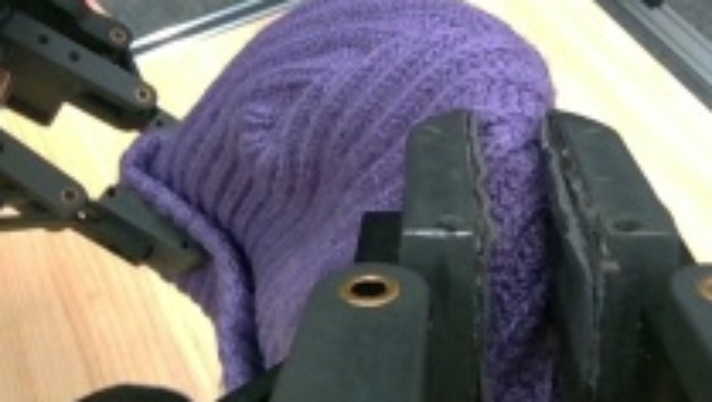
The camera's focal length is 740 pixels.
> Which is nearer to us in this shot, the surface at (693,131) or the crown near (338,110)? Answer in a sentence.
Of the surface at (693,131) and the crown near (338,110), the camera is closer to the crown near (338,110).
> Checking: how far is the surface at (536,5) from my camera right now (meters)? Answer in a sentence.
Relative to the camera, the surface at (536,5) sits at a depth of 0.55 m.
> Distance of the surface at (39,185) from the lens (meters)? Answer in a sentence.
The camera sees the surface at (39,185) at a depth of 0.22 m.
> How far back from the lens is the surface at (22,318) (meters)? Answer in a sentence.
The estimated depth of the surface at (22,318) from the camera is 0.43 m.
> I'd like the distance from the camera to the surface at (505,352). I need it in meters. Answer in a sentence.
The depth of the surface at (505,352) is 0.09 m.
